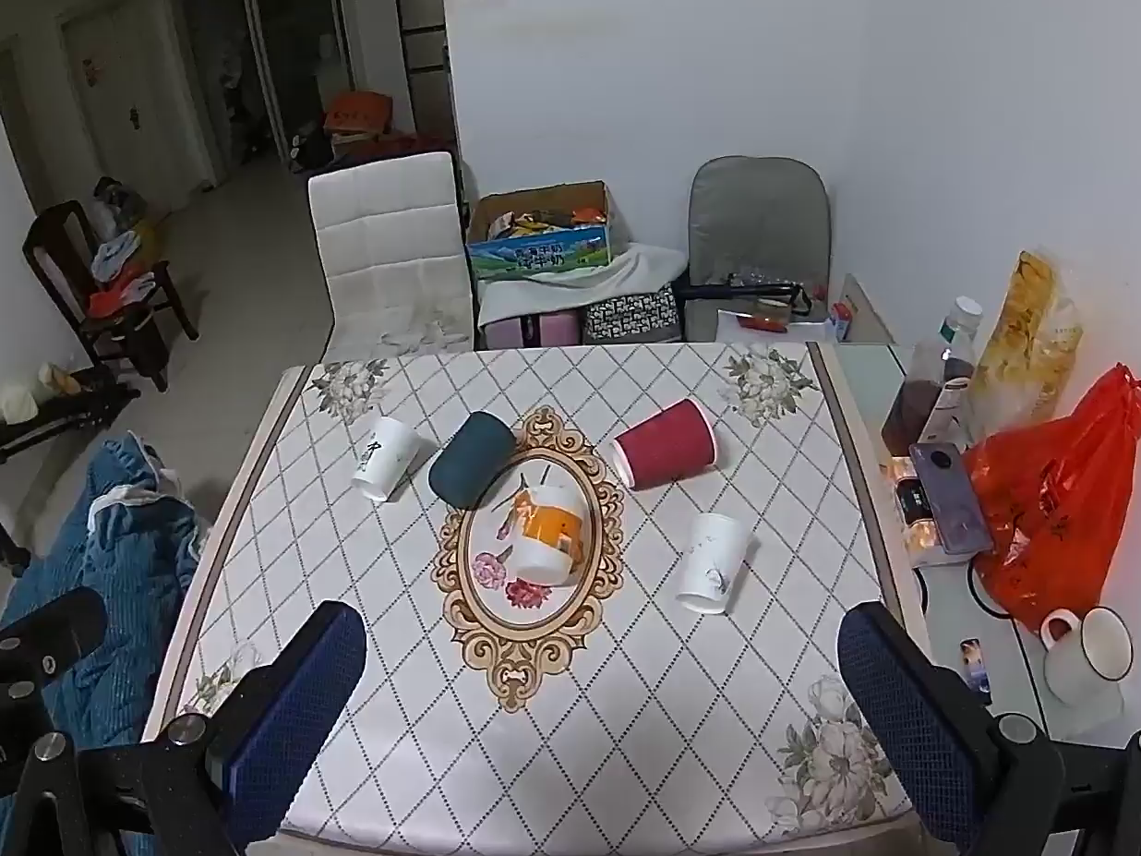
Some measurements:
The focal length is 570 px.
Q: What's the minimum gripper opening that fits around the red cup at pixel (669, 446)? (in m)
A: 0.081 metres
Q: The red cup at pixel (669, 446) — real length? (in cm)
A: 12.1 centimetres
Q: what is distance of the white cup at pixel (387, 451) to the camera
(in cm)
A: 67.4 centimetres
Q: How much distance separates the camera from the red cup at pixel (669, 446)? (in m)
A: 0.664 metres
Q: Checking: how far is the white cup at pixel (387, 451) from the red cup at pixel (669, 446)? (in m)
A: 0.347 metres
